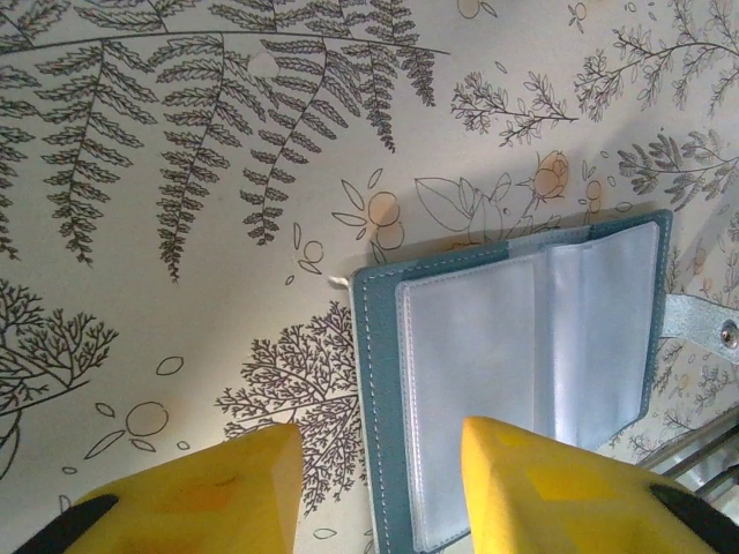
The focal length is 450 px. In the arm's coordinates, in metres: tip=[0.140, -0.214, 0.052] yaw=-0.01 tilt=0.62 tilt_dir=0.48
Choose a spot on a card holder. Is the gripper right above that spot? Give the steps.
Card holder: pixel (519, 358)
Where the gripper would land: (306, 380)
Error right in the image ≈ 0.075 m
Error up in the image ≈ -0.005 m (measured in the arm's xy plane; from this camera angle, the point appears above the landing spot)
Image right, in the arm's axes = (cos(yaw), sin(yaw)) = (cos(-0.01), sin(-0.01)) = (1.000, -0.010)
Image up, in the arm's axes = (-sin(yaw), cos(yaw)) = (0.010, 1.000)
Move = error right * image right + error up * image up = 0.075 * (1.000, -0.010) + (-0.005) * (0.010, 1.000) = (0.075, -0.006) m
Target = tip + move = (0.140, -0.214) + (0.075, -0.006) = (0.215, -0.220) m
Distance to move = sqrt(0.075^2 + (-0.006)^2) = 0.075 m
Lined up (within 0.02 m)? 0.075 >= 0.02, so no
